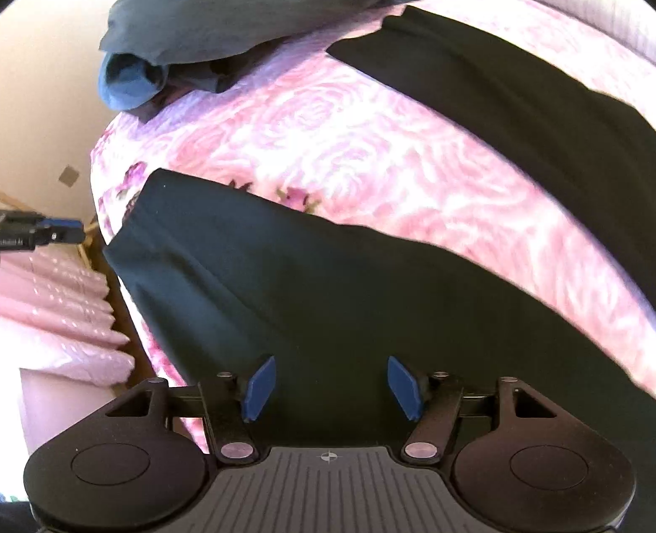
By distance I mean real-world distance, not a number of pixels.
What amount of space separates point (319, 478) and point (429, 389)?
0.053m

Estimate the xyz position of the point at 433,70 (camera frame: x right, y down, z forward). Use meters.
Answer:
(0.109, -0.209, 0.271)

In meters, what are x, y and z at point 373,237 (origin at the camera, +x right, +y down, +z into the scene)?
(0.032, -0.021, 0.222)

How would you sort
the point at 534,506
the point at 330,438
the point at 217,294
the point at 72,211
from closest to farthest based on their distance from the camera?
the point at 534,506, the point at 330,438, the point at 217,294, the point at 72,211

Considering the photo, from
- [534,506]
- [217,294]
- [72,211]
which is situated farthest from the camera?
[72,211]

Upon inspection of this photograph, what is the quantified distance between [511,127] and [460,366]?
0.212 meters

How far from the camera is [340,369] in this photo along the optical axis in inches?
6.89

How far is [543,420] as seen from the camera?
58 millimetres

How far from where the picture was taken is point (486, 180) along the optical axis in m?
0.225

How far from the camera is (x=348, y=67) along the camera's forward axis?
31.3 cm

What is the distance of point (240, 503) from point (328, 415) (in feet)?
0.437

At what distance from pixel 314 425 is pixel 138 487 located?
0.138m

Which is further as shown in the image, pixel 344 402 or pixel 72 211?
pixel 72 211

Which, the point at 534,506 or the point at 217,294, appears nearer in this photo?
the point at 534,506

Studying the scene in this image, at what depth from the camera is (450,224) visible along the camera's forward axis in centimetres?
22.1

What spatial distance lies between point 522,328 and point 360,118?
0.232 m

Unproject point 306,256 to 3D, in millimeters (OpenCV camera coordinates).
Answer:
(-16, -7, 226)

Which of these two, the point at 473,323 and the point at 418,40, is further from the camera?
the point at 418,40

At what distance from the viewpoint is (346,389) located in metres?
0.169

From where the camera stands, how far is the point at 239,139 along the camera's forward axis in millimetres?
309

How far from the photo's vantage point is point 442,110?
252 mm

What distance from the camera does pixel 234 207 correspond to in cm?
26.1

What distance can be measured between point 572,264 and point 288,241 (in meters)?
0.215
